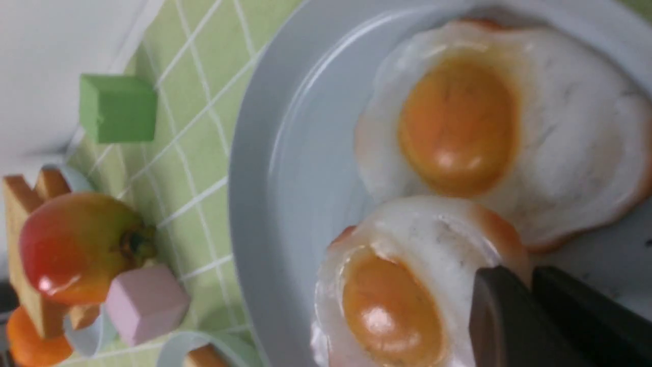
> closest to cam between the spot at (x=288, y=138) and the spot at (x=447, y=206)? Reply in plain English.
It looks like the spot at (x=447, y=206) is nearer.
> Find the distance between the spot at (x=499, y=217) and the camera. No need to be exact. Reply in plain English.
Estimated at 12cm.
> What is the depth value of the spot at (x=316, y=82)? No need to be exact. Reply in plain English.
About 18cm from the camera.
> Report the depth value at the spot at (x=445, y=336). No need to be exact. Reply in plain English.
I'd say 13cm.
> Depth reading at the spot at (x=181, y=44)? No need to be exact. Reply in plain English.
Maybe 26cm.
